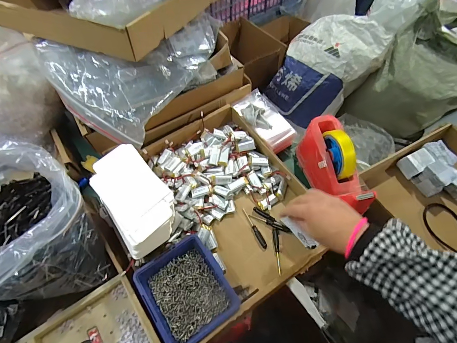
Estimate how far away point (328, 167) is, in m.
0.48
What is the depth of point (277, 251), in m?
0.50
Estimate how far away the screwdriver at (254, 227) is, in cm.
52.6
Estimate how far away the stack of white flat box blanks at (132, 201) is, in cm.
46.5
